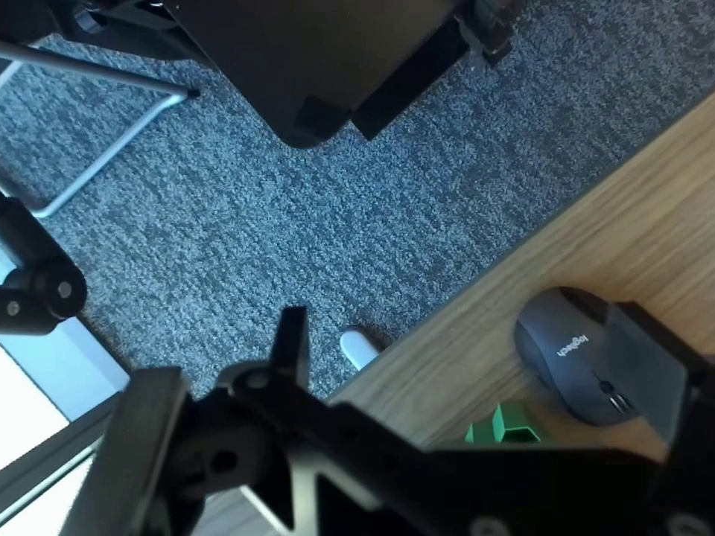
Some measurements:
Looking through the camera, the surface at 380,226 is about 112.4 centimeters away.
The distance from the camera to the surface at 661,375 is 13.3 centimeters.
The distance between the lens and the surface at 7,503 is 92.1 centimeters.
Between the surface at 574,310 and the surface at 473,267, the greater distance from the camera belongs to the surface at 473,267.
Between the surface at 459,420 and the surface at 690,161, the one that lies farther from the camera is the surface at 459,420.
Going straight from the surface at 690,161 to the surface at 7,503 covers 108.8 centimeters.
